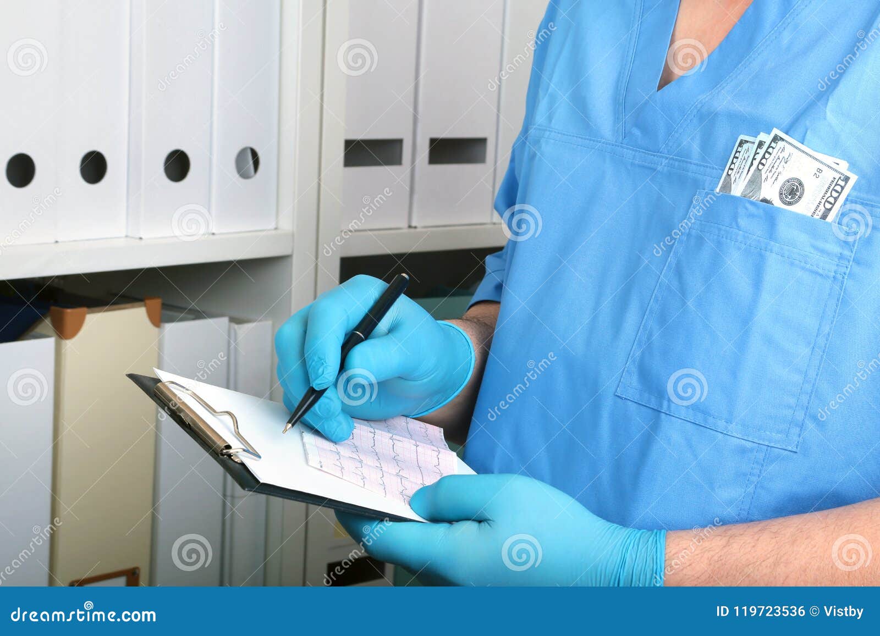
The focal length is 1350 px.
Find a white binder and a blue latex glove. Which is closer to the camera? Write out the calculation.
White binder: pixel (189, 463), depth ≈ 122.7 cm
Blue latex glove: pixel (510, 538), depth ≈ 87.5 cm
Comparison: 87.5 < 122.7
Closer to the camera: blue latex glove
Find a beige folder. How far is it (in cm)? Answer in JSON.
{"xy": [101, 441], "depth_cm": 115.6}
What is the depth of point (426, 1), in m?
1.274
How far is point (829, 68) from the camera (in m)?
0.920
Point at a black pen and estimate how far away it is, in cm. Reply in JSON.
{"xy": [354, 341], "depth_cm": 96.1}
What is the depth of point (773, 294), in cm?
91.7
